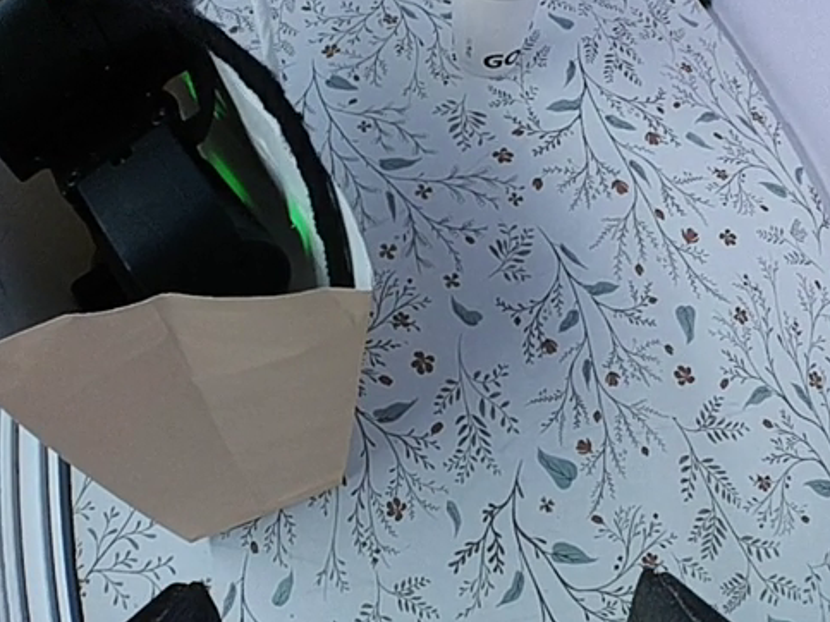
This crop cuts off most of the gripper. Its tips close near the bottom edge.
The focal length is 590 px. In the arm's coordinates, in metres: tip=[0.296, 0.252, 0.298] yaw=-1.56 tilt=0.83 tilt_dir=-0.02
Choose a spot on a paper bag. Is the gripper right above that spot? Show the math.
Paper bag: at (208, 409)
Spot straight below the gripper: (404, 565)
Offset right in the picture ≈ -0.071 m
Offset up in the picture ≈ 0.060 m
Picture right, in the arm's axes = (cos(yaw), sin(yaw)) = (cos(-1.56), sin(-1.56)) = (0.011, -1.000)
Picture up, in the arm's axes = (-sin(yaw), cos(yaw)) = (1.000, 0.011)
Move = offset right × picture right + offset up × picture up = -0.071 × (0.011, -1.000) + 0.060 × (1.000, 0.011) = (0.059, 0.072) m
Target = tip + move = (0.296, 0.252) + (0.059, 0.072) = (0.355, 0.324) m
Length of the move = √(0.059² + 0.072²) = 0.093 m
Lined up (within 0.02 m)? 0.093 ≥ 0.02, so no
